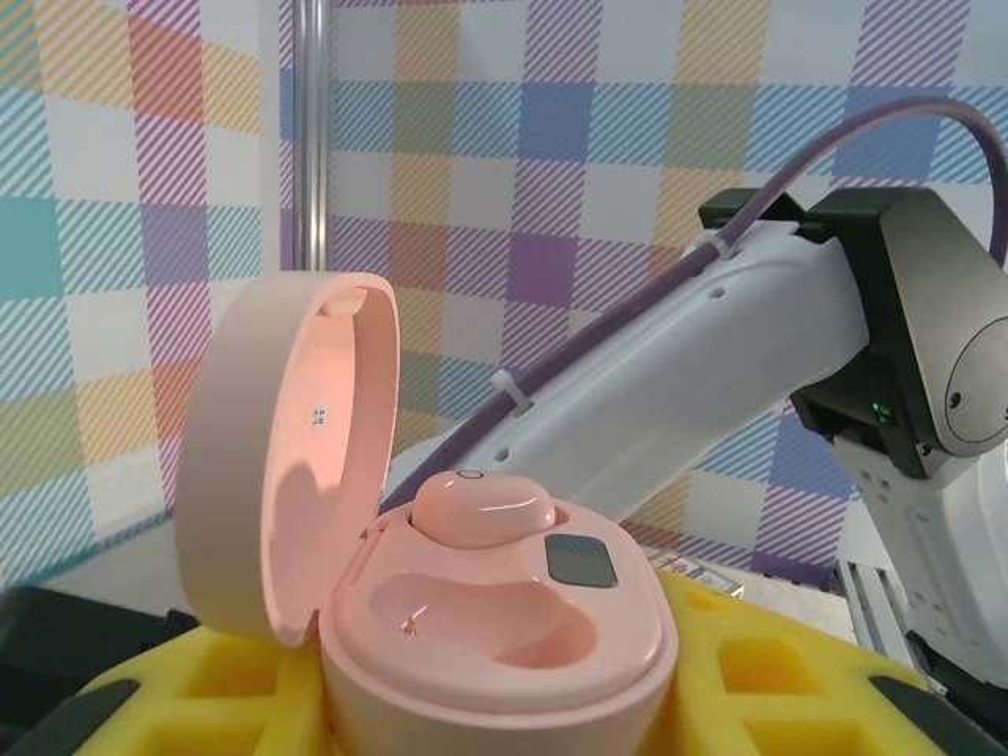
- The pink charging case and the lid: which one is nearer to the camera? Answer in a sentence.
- That's the pink charging case.
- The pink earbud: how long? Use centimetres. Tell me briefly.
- Roughly 2.0 centimeters at its longest.
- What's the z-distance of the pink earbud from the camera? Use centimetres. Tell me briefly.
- Approximately 8.3 centimeters.
